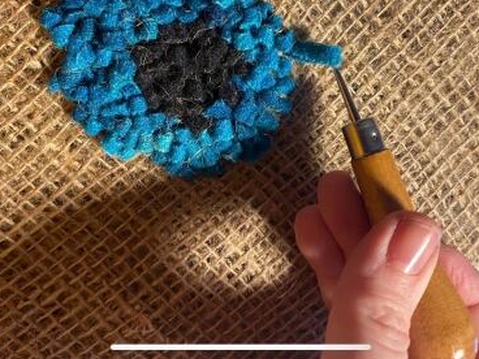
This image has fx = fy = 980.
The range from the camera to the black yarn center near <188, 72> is 25 centimeters.
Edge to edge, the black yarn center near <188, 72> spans 3 centimeters.
